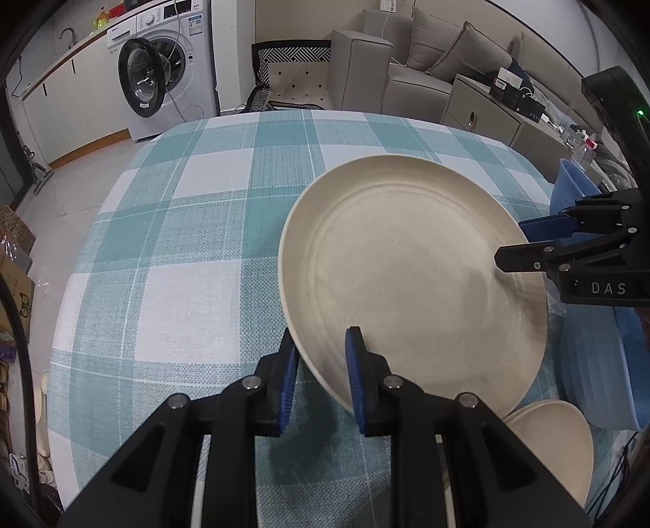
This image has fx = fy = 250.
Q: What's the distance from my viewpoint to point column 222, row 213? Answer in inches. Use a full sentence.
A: In this image, the depth of point column 222, row 213 is roughly 7.5 inches.
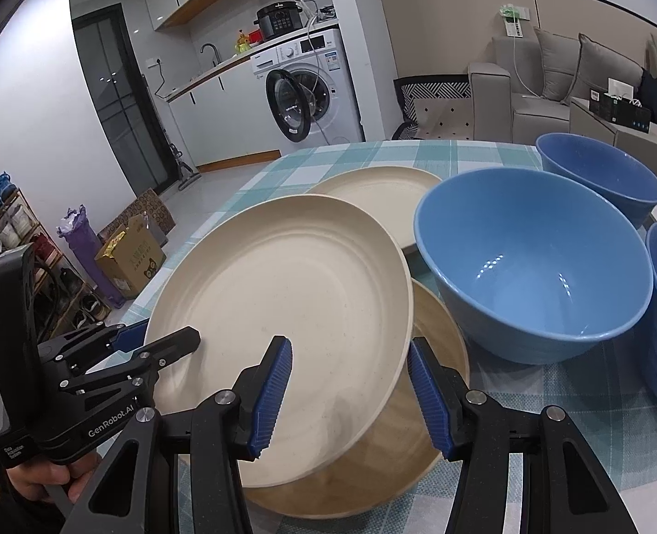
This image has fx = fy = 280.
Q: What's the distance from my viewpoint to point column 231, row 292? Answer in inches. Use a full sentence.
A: In this image, the depth of point column 231, row 292 is roughly 8.3 inches.
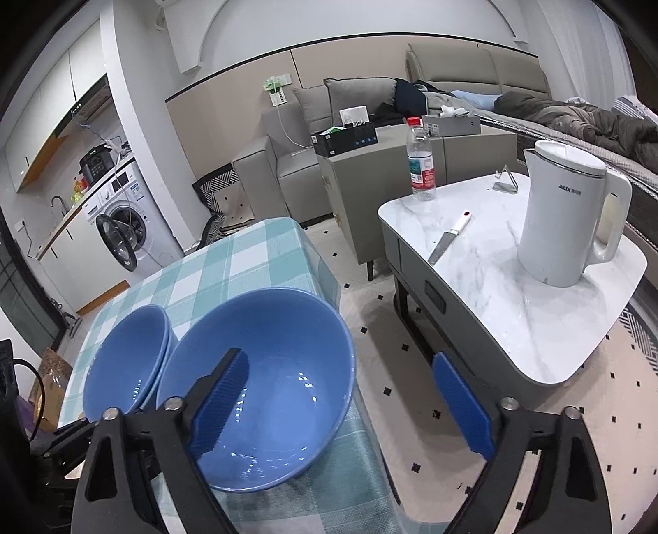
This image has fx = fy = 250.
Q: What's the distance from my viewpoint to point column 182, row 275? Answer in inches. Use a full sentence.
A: In this image, the depth of point column 182, row 275 is roughly 18.7 inches.
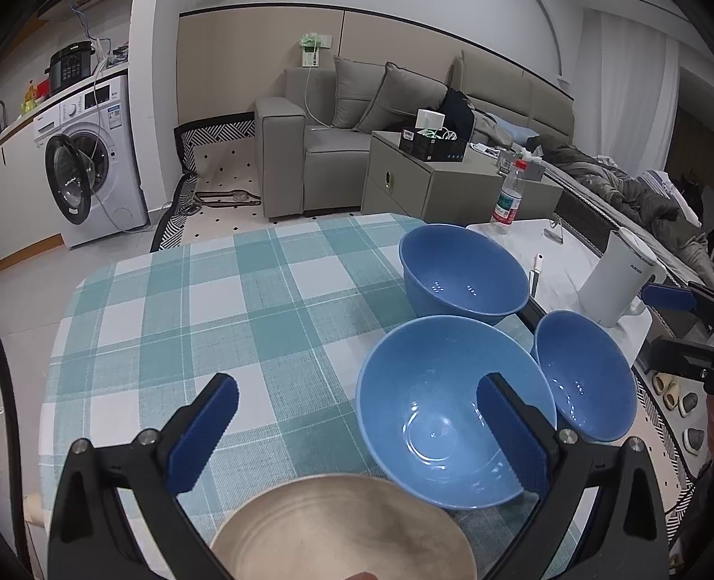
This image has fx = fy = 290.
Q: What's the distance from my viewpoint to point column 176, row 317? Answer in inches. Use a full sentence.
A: In this image, the depth of point column 176, row 317 is roughly 12.5 inches.
